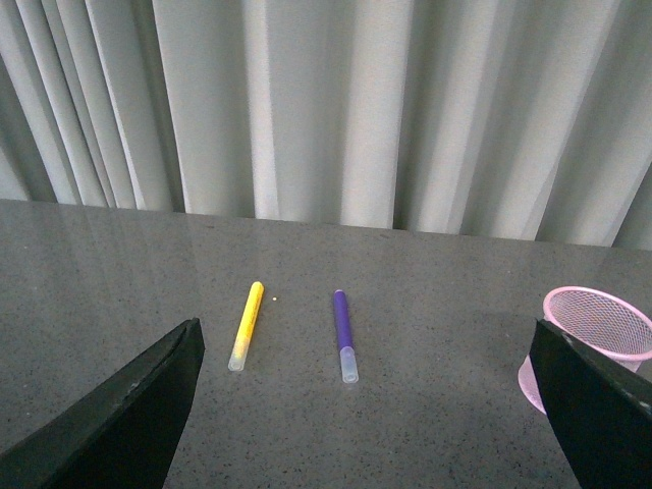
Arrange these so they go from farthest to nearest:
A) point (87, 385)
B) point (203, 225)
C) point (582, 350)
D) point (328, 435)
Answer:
point (203, 225) > point (87, 385) > point (328, 435) > point (582, 350)

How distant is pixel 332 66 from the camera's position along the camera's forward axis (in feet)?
1.884

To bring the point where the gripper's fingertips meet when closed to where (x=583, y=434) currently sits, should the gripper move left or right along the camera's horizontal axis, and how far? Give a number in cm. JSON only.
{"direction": "right", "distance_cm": 4.4}

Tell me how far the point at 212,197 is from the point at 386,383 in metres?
0.444

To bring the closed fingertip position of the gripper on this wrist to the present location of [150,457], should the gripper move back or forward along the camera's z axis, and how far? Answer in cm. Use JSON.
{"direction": "back", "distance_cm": 2.5}

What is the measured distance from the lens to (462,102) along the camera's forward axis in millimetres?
553

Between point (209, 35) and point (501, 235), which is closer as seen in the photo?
point (209, 35)

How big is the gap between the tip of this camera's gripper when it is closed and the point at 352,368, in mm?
325

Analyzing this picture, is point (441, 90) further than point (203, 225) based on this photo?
No

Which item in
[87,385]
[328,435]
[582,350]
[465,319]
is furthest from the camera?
[465,319]

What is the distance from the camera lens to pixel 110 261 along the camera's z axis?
566 millimetres

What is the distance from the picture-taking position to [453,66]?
0.537 m

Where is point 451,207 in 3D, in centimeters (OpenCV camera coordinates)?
(19.9, -6.8, 64.1)

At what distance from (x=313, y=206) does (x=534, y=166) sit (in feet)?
1.131

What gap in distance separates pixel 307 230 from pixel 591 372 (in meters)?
0.592

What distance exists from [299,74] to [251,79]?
69mm

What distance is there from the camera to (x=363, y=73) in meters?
0.552

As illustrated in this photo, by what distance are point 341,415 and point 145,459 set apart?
316 millimetres

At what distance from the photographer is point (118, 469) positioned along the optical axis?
67 millimetres

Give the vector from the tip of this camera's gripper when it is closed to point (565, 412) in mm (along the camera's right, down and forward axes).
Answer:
(43, 14, -15)

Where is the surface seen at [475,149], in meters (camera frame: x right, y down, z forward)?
(0.221, -0.149, 0.598)

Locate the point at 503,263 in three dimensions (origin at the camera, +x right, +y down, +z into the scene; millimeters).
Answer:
(266, 19, 605)

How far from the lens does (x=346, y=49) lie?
0.556 m

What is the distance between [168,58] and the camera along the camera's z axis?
54.6 cm

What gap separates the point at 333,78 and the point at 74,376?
0.488 metres

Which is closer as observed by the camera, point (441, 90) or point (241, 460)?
point (241, 460)

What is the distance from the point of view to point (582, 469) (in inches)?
3.27
